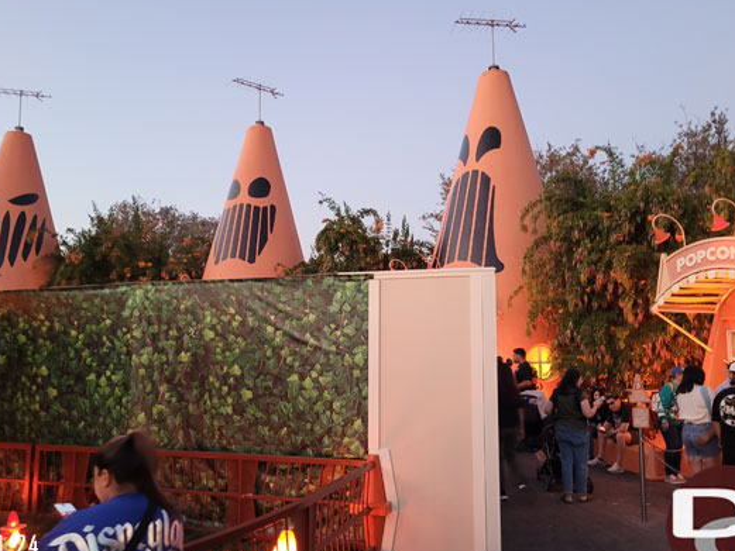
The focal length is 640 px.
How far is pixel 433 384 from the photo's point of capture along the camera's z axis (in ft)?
16.6

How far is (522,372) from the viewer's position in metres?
8.40

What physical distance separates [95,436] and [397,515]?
315cm

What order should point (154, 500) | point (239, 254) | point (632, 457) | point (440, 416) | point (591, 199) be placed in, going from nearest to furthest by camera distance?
point (154, 500) → point (440, 416) → point (632, 457) → point (591, 199) → point (239, 254)

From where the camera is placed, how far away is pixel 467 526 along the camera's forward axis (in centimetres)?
483

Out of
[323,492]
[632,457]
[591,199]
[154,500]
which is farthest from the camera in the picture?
[591,199]

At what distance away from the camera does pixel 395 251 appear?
18.0 m

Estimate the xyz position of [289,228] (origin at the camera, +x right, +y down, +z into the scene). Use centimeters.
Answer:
(-219, -131, 1809)

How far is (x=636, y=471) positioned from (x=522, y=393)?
263cm

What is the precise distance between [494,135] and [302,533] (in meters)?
12.0

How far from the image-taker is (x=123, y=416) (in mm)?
6143

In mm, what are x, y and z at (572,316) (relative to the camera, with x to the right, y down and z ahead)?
(3923, 785, 12249)

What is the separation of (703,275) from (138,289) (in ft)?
23.5

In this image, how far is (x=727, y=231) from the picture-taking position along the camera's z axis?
37.4ft

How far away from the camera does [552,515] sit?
670 centimetres

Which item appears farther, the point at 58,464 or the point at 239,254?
the point at 239,254

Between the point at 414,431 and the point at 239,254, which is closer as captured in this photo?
the point at 414,431

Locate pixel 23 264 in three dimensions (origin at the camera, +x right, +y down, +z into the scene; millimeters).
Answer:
(-9353, -305, 17446)

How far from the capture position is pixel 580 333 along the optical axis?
1202 cm

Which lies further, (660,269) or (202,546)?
(660,269)

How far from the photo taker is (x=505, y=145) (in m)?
14.3

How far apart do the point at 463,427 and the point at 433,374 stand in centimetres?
47

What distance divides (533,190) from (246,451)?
10.3m
